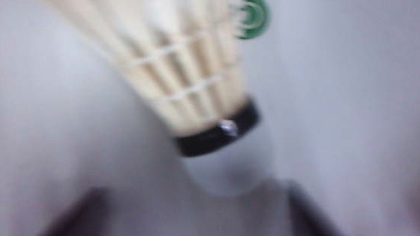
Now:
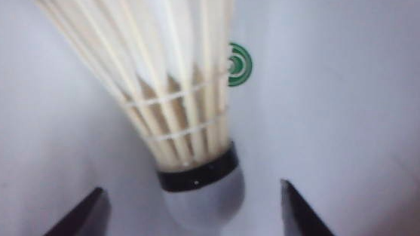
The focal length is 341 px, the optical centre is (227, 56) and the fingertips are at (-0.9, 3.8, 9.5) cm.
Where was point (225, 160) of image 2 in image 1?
[245, 117]
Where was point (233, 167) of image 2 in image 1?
[256, 123]
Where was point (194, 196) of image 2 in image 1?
[217, 158]
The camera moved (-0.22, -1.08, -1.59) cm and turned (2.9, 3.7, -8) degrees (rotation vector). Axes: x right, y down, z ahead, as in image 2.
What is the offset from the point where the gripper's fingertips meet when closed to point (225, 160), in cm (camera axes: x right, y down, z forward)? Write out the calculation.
Same point in image 1: (245, 117)
Lens distortion: small
Without the rotation = (245, 117) rotated by (-2.9, -3.7, 8) degrees = (213, 135)
Disparity in y = 135 − 160 = -25 px
Pixels from centre = 135 − 56 = 79 px
Depth = (focal length × move down − pixels from centre × move ahead) / disparity = (341 × (-1.08) − 79 × (-1.59)) / (-25) = (-368.28 − (-125.61)) / (-25) = -242.67 / (-25) = 9.7 cm
Right of the camera = (x − centre x) × depth / focal length = (225 − 227) × 9.7 / 341 = -0.1 cm
Down from the camera = (y − centre y) × depth / focal length = (160 − 56) × 9.7 / 341 = 3.0 cm
Offset = (right, down, depth) − fingertips = (-0.1, 3.0, 9.7) − (-0.9, 3.8, 9.5) = (0.8, -0.8, 0.2) cm
Is that point where the fingertips would close? maybe
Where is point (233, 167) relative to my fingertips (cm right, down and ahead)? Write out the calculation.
Same point in image 1: (256, 123)
Lens distortion: small
Without the rotation = (256, 123) rotated by (-2.9, -3.7, 8) degrees = (223, 143)
Disparity in y = 143 − 167 = -24 px
Pixels from centre = 143 − 56 = 87 px
Depth = (focal length × move down − pixels from centre × move ahead) / disparity = (341 × (-1.08) − 87 × (-1.59)) / (-24) = (-368.28 − (-138.33)) / (-24) = -229.95 / (-24) = 9.6 cm
Right of the camera = (x − centre x) × depth / focal length = (233 − 227) × 9.6 / 341 = 0.2 cm
Down from the camera = (y − centre y) × depth / focal length = (167 − 56) × 9.6 / 341 = 3.1 cm
Offset = (right, down, depth) − fingertips = (0.2, 3.1, 9.6) − (-0.9, 3.8, 9.5) = (1.1, -0.7, 0.1) cm
Is that point where the fingertips would close? yes
